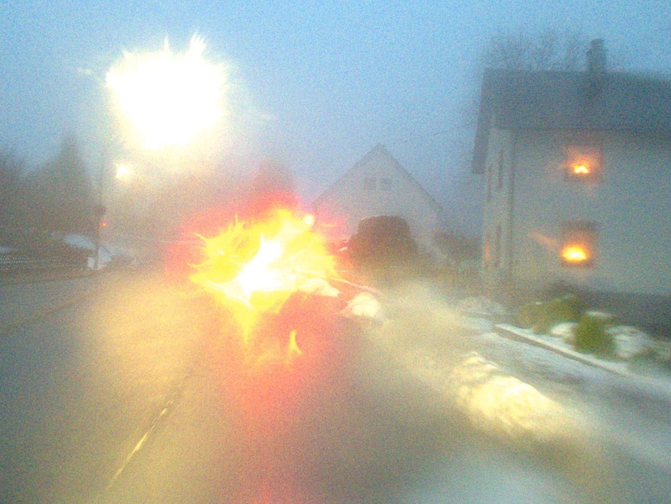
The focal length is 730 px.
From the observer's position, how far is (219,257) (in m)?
36.5

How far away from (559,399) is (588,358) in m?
3.43

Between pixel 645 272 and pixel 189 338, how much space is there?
17.5 m

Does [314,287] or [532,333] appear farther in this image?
[314,287]

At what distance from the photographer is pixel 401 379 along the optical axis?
29.4 ft

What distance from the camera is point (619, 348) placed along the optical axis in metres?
9.72

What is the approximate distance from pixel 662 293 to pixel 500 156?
7.44 metres

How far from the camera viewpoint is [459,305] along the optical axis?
1768cm

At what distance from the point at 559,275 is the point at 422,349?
618 inches

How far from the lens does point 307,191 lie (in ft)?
130

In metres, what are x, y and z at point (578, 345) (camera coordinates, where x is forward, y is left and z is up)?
(10.75, -3.51, -1.29)

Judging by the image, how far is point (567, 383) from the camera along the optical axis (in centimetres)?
865

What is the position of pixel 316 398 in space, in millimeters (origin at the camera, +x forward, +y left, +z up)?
(7726, 205, -1463)

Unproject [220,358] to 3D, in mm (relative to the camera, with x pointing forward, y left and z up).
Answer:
(10114, 1591, -1397)

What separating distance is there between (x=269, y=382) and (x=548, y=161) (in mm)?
18663

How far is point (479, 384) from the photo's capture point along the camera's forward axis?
24.5ft

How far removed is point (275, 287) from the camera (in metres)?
19.9

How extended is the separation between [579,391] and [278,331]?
674cm

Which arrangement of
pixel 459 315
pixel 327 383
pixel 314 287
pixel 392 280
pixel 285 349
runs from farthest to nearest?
pixel 314 287, pixel 392 280, pixel 459 315, pixel 285 349, pixel 327 383

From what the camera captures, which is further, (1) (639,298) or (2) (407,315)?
(1) (639,298)

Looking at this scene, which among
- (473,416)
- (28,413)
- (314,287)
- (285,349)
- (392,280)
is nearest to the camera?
(28,413)

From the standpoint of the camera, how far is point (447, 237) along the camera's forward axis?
4611cm

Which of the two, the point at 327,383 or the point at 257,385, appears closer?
the point at 257,385
